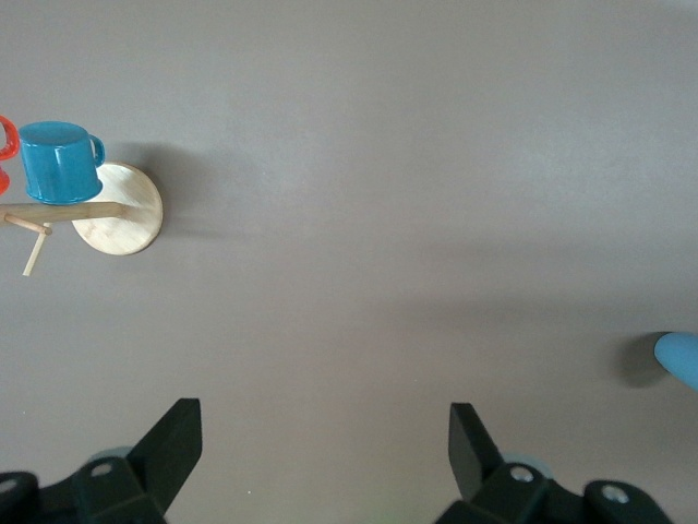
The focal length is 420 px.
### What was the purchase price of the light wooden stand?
The price of the stand cannot be determined from the photo.

### Camera-to-table at pixel (324, 443) range in centimeters?
65.6 centimetres.

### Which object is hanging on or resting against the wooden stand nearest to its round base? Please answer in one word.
Mug

### How far back from the lens is point (414, 393) in centimeters?
64.1 centimetres.

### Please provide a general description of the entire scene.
The photo shows a mostly empty, plain grey surface, with the two black jaws of a gripper at the bottom edge. At the upper left, a light wooden stand with a round base and pegs appears with a blue mug and part of a red item. A rounded blue object enters the view from the right edge.

